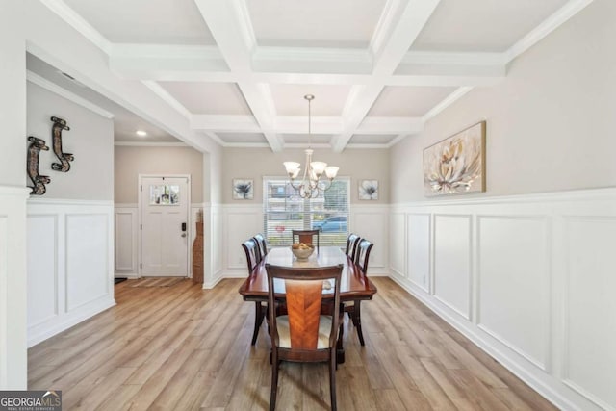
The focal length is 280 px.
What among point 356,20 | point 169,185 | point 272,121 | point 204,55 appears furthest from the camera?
point 169,185

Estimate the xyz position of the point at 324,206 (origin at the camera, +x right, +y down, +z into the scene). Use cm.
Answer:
(33, 2, 544)

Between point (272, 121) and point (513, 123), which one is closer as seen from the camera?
point (513, 123)

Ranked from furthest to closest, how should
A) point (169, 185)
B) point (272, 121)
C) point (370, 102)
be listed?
point (169, 185), point (272, 121), point (370, 102)

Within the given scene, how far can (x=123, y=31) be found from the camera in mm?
2066

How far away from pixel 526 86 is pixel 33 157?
4.36m

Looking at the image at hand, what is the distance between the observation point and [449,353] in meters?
2.53

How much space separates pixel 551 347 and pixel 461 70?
7.30ft

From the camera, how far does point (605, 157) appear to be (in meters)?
1.59

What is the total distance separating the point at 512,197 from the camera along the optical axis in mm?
2275

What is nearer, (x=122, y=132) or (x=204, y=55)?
(x=204, y=55)

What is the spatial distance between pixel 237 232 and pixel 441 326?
3708 mm

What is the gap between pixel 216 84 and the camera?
9.36ft

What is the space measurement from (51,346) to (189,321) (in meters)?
1.22

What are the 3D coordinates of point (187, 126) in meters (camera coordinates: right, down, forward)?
(-1.65, -1.08, 3.77)

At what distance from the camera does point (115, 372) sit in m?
2.24

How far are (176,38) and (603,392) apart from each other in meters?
3.66

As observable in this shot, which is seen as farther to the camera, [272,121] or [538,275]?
[272,121]

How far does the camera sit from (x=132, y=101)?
262 centimetres

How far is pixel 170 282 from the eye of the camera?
4891mm

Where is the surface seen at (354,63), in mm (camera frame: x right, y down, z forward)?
(388, -1183, 2295)

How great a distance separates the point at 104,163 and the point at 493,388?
15.6 ft

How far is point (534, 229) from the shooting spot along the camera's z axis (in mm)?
2064
